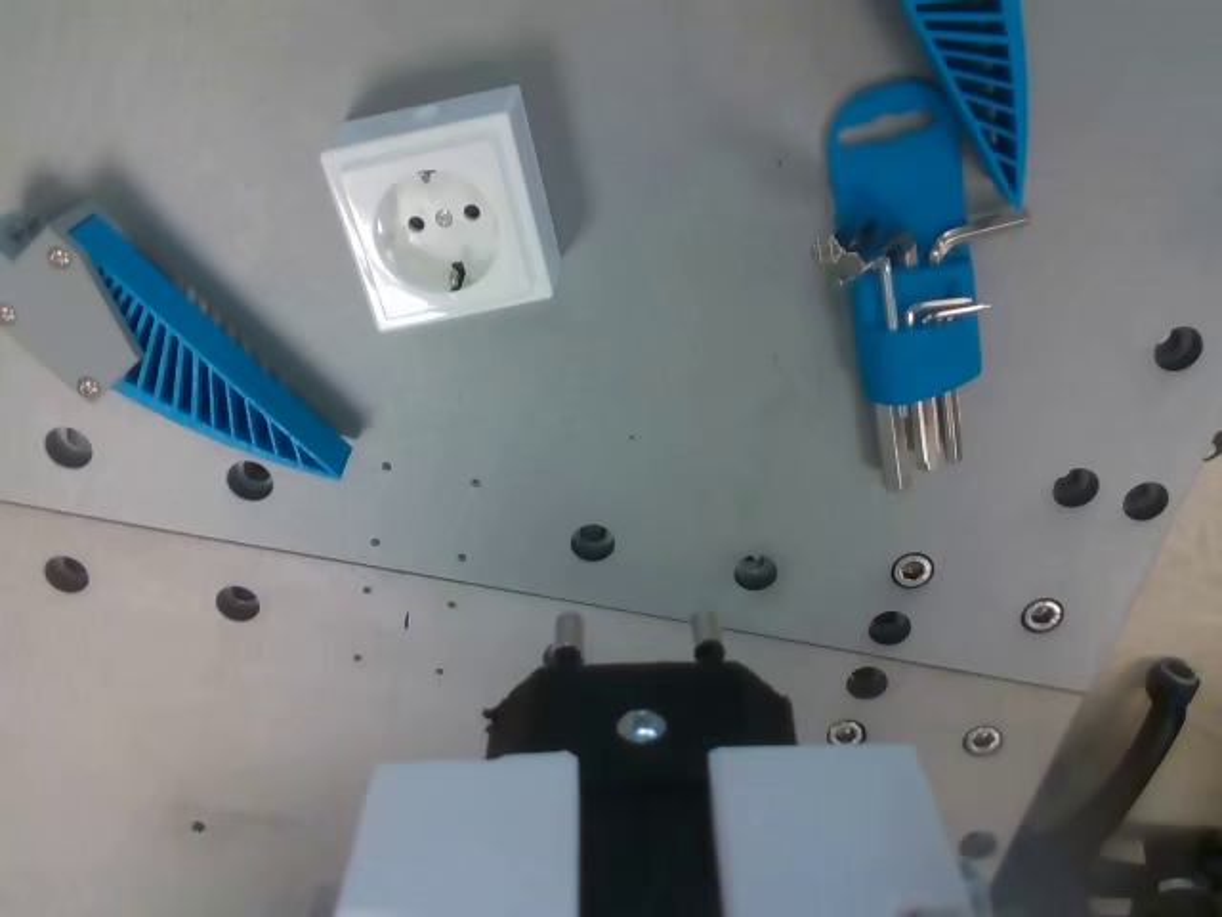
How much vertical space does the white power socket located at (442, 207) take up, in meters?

0.05

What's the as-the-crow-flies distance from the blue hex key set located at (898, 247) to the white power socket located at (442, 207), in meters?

0.16

